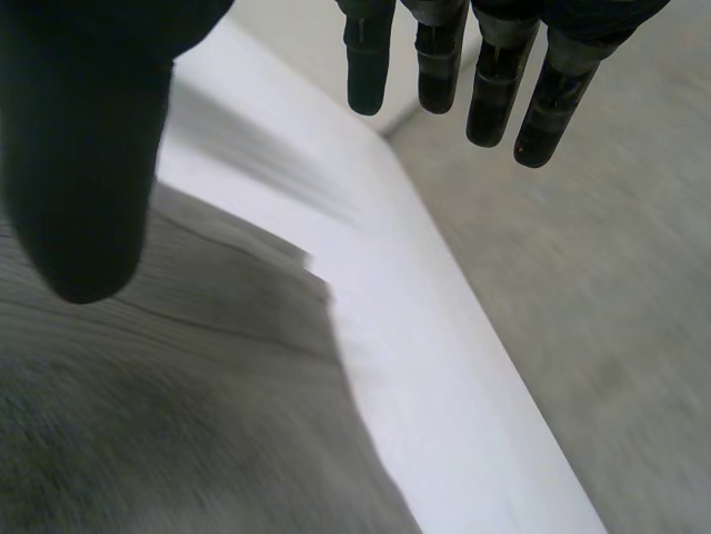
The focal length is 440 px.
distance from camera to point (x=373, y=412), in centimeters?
Around 31.0 cm

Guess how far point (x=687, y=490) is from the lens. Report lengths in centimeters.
Around 49.5 cm

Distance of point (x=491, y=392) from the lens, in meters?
Around 0.507 m

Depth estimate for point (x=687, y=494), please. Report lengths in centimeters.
Around 49.4 cm

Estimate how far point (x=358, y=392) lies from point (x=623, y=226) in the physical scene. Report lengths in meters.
Around 0.492 m

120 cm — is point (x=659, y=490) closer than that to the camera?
Yes

